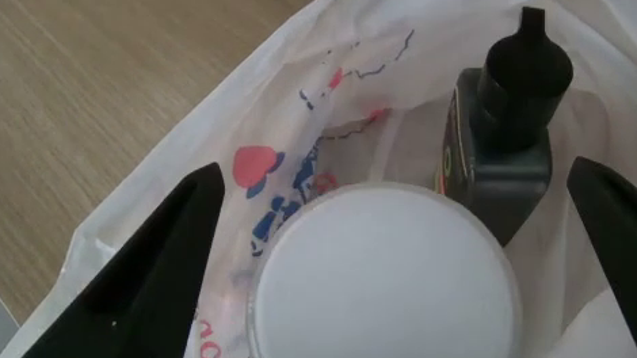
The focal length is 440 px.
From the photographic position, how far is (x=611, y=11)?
0.715ft

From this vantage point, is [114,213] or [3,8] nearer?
[114,213]

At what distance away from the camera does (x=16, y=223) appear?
0.30m

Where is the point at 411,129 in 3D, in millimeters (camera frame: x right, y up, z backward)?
(63, 33, -295)

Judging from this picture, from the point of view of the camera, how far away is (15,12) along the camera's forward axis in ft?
1.32

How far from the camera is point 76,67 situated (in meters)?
0.36

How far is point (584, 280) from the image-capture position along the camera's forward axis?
0.21 metres

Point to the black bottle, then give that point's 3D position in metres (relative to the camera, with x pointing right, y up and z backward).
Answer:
(510,132), at (0.075, 0.018, -0.166)

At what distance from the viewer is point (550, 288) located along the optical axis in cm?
21.5

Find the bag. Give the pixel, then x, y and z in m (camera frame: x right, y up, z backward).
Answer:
(320, 105), at (0.002, 0.041, -0.248)

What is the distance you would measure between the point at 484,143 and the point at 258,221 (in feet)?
0.43

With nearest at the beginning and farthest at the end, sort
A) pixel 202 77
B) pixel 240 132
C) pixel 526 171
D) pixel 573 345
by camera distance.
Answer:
1. pixel 573 345
2. pixel 526 171
3. pixel 240 132
4. pixel 202 77

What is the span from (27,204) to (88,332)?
28.2 centimetres

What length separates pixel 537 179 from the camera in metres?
0.17

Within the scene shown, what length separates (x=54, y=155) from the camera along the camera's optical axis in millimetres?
325

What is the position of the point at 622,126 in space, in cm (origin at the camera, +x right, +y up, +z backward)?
(17.2, 3.0, -23.4)

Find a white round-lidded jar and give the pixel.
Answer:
(381,309)

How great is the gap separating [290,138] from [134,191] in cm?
8.5

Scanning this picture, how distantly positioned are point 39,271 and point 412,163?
0.24 m

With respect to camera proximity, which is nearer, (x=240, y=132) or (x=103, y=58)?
(x=240, y=132)
